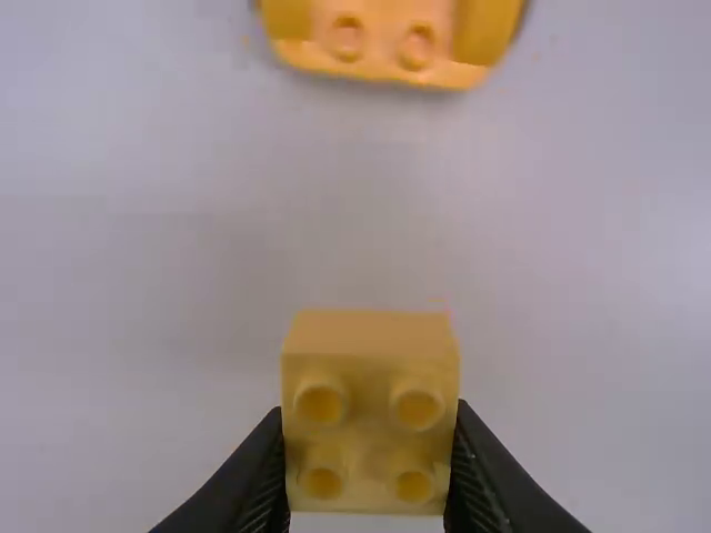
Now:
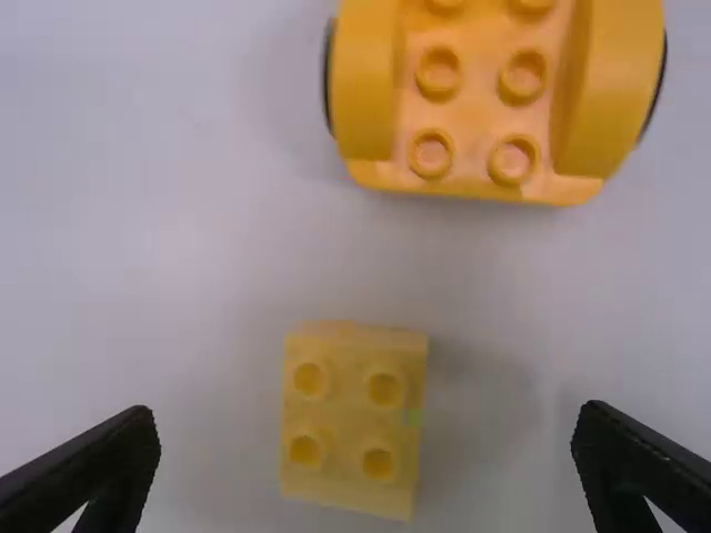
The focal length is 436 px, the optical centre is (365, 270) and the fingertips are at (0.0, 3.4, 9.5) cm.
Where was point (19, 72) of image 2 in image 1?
out of view
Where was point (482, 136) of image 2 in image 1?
[392, 20]
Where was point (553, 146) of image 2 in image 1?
[453, 33]
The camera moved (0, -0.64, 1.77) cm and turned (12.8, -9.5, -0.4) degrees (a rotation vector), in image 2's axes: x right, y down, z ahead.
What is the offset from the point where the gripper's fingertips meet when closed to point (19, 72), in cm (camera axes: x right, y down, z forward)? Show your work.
Same point in image 1: out of view, so can't triangulate
Depth by eye ≈ 12.6 cm
Right of the camera = (x - centre x) × depth / focal length = (19 - 365) × 12.6 / 436 = -10.0 cm
Down from the camera = (y - centre y) × depth / focal length = (72 - 270) × 12.6 / 436 = -5.7 cm
From the fingertips = (right, down, depth) - fingertips = (-10.0, -5.7, 12.6) - (0.0, 3.4, 9.5) = (-10.0, -9.1, 3.1) cm
Between the fingers? no
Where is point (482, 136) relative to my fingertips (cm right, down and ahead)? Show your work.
Same point in image 1: (392, 20)
Lens distortion: small
With the camera's turn undone = (392, 20) rotated by (-12.8, 9.5, 0.4) degrees = (462, 133)
Parallax in x = 462 - 482 = -20 px
Pixels from centre = 462 - 365 = 97 px
Depth = (focal length × move right - pixels from centre × move ahead) / parallax = (436 × 0 - 97 × 1.77) / (-20) = (0 - 171.69) / (-20) = -171.69 / (-20) = 8.6 cm
Right of the camera = (x - centre x) × depth / focal length = (482 - 365) × 8.6 / 436 = 2.3 cm
Down from the camera = (y - centre y) × depth / focal length = (136 - 270) × 8.6 / 436 = -2.6 cm
From the fingertips = (right, down, depth) - fingertips = (2.3, -2.6, 8.6) - (0.0, 3.4, 9.5) = (2.3, -6.0, -0.9) cm
Between the fingers? no
